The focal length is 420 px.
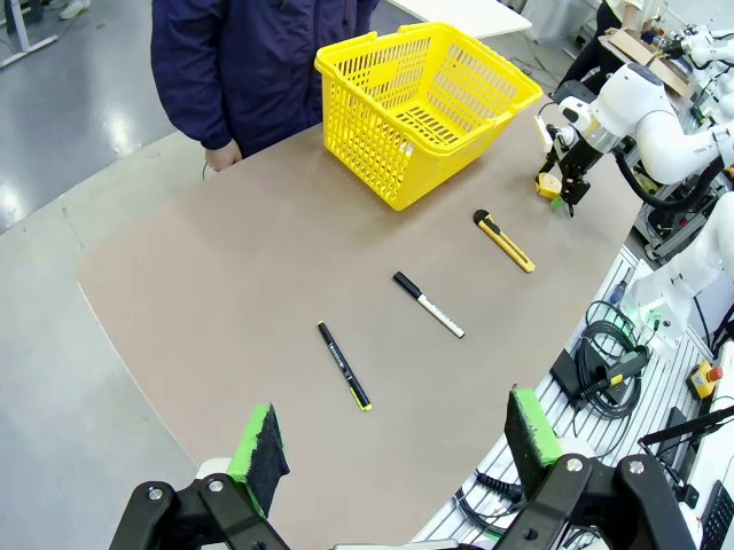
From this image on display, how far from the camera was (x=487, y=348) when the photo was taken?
605 mm

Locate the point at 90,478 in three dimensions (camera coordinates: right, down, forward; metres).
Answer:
(-0.911, 0.665, 1.047)

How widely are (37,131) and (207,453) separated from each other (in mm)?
2182

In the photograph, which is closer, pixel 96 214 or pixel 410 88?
pixel 410 88

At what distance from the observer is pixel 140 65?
1991 mm

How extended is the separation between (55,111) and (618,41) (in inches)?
122.59

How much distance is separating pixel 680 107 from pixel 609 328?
1.618 meters

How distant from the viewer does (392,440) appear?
0.508m

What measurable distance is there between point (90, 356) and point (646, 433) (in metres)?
1.702

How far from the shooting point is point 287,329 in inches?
21.57

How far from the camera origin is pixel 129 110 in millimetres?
1805

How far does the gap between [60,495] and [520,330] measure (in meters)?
1.469

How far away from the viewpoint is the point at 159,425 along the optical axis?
1204mm

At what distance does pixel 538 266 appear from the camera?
0.708 metres

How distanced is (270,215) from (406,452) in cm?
39.7

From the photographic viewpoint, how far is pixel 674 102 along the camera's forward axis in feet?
5.089

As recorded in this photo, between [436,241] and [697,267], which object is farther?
[697,267]

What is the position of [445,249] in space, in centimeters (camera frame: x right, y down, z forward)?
(13.2, -4.7, 67.3)

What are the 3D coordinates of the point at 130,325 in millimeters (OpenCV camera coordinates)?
(-315, 65, 495)

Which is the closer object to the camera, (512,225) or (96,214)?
(512,225)

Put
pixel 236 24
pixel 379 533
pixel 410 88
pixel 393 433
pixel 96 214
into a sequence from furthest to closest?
pixel 96 214 > pixel 410 88 > pixel 236 24 > pixel 393 433 > pixel 379 533

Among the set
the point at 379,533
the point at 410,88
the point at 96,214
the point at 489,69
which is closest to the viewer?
the point at 379,533

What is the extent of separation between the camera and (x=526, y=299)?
667mm
